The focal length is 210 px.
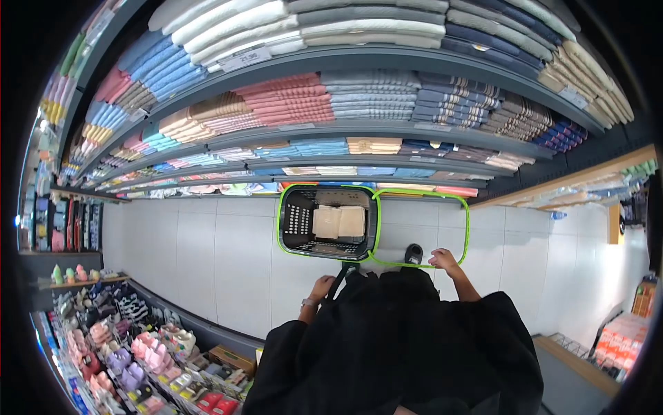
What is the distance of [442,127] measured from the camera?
0.47 meters

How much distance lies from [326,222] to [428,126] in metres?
1.05

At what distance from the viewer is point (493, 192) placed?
90.8cm

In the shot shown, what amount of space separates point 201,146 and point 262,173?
1.606 ft

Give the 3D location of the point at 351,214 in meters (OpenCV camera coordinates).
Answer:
(0.066, -0.048, 1.393)

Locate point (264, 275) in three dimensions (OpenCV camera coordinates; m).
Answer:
(-0.612, 0.433, 1.570)

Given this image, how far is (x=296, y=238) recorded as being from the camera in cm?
130.5

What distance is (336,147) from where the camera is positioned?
2.286ft

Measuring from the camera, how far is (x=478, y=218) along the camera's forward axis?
4.786 ft

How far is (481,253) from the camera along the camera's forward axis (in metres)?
1.43

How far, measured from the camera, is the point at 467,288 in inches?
18.69

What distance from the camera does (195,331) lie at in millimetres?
1365

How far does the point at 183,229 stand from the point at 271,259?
112.1cm

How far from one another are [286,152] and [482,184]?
3.381ft

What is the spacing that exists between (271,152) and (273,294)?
1.17 m

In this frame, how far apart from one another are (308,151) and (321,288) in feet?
1.62

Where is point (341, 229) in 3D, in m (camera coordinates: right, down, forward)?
(-0.004, 0.053, 1.416)

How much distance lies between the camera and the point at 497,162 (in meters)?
0.67
